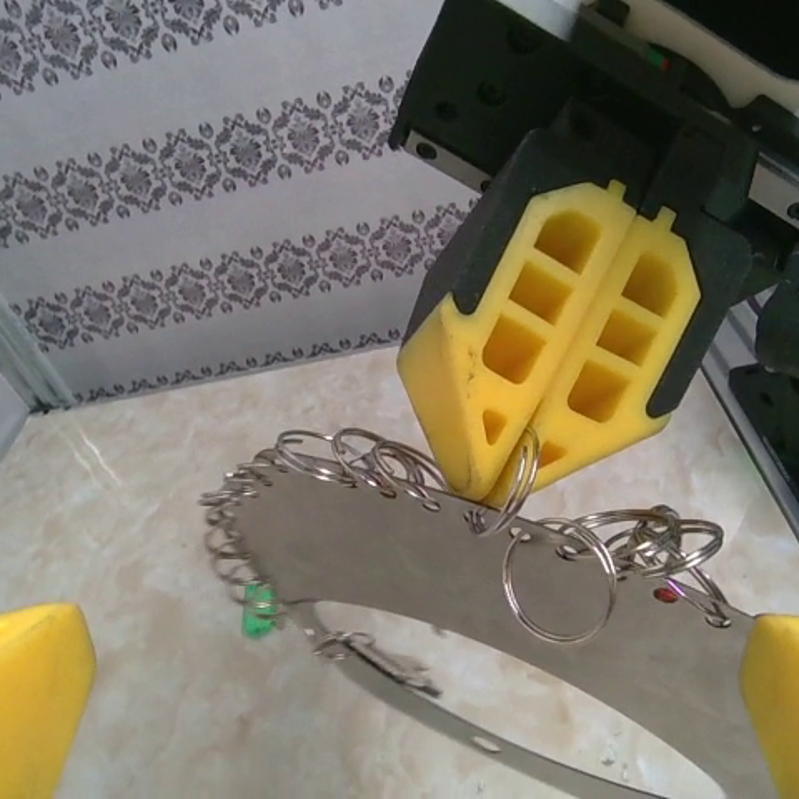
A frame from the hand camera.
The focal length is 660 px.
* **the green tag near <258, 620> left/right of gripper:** Left.
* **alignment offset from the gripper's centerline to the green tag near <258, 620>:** Left 11 centimetres and down 26 centimetres.
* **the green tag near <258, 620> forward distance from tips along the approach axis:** 27 centimetres.
